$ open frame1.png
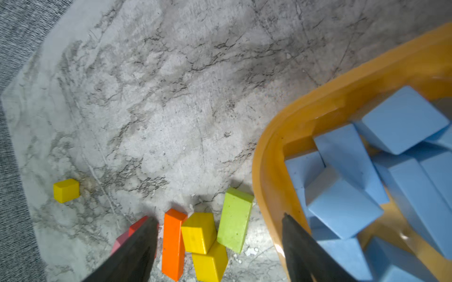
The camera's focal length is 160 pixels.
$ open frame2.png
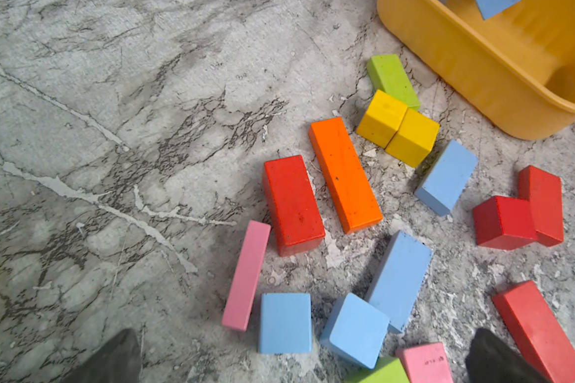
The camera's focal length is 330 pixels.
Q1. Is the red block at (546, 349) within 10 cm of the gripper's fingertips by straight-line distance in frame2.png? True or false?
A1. False

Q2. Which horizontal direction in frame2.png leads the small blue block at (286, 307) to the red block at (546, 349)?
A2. right

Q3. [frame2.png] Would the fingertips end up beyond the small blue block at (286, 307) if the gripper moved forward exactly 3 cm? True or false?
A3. False

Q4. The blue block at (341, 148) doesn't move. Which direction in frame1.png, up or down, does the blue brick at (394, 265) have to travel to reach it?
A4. up

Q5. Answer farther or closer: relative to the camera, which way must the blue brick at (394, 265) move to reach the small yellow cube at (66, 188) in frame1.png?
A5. farther

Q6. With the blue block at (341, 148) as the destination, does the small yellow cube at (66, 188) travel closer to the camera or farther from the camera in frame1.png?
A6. closer

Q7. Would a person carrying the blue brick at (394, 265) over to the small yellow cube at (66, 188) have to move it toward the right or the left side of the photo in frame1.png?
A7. left

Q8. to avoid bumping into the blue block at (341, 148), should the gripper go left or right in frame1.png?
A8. left

